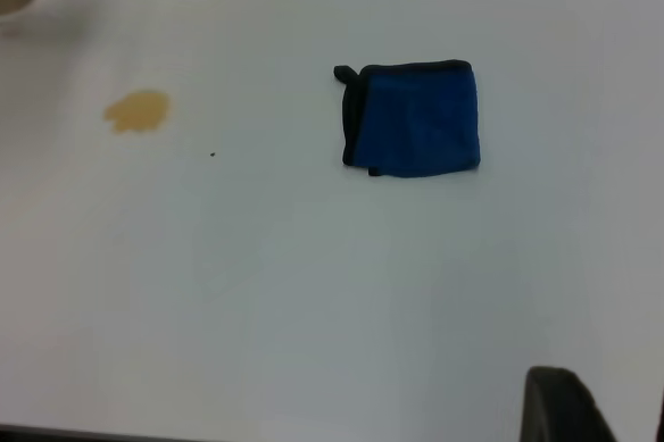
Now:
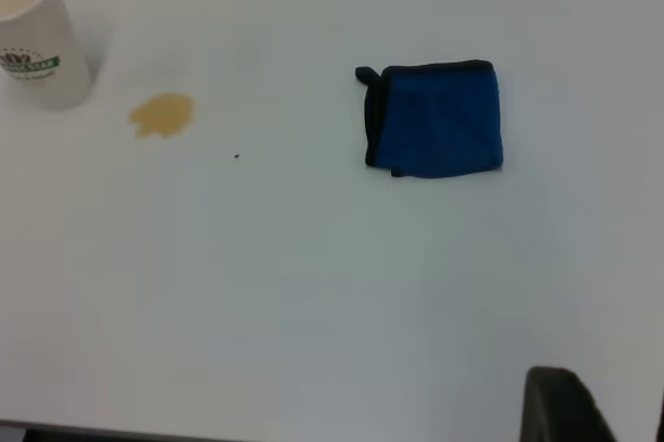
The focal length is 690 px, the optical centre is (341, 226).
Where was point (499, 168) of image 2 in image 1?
[476, 168]
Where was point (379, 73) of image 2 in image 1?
[357, 72]
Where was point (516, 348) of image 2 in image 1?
[492, 347]
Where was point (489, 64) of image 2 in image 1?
[467, 64]
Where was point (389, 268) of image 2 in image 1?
[366, 268]
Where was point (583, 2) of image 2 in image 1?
[560, 4]
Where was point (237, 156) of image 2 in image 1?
[212, 154]
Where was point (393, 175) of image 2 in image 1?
[371, 174]
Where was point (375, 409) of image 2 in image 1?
[351, 409]
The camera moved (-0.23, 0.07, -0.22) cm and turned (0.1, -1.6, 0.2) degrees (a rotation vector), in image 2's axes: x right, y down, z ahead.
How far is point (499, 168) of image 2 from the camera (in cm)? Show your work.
In image 1: (476, 168)
Lens distortion: small
With the camera's turn undone = (476, 168) rotated by (-0.1, 1.6, -0.2) degrees = (496, 168)
Shift in x = 496 - 499 = -3 px, too small to triangulate
Depth by eye ≈ 57.0 cm
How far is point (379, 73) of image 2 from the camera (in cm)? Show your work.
In image 1: (357, 72)
Lens distortion: small
With the camera's turn undone = (357, 72) rotated by (-0.1, 1.6, -0.2) degrees = (376, 73)
Shift in x = 376 - 379 = -3 px, too small to triangulate
Depth by eye ≈ 62.9 cm
